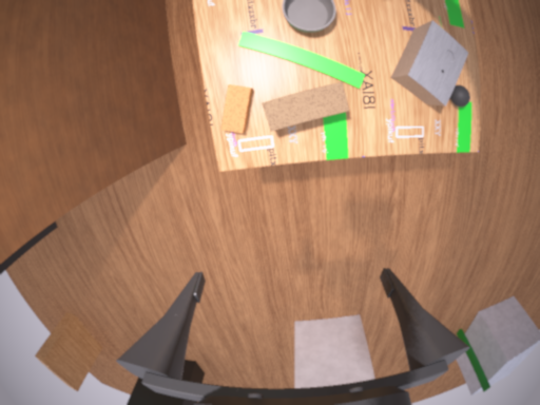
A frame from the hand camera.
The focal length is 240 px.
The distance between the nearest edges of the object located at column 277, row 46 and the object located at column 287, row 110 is 0.4 inches.
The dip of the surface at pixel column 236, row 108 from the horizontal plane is 0°.
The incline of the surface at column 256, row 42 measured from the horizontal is 1°.
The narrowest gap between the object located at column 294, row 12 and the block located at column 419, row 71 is 4.9 inches.
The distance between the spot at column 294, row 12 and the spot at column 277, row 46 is 2.6 inches.
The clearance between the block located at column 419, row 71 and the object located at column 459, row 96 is 1.0 inches.
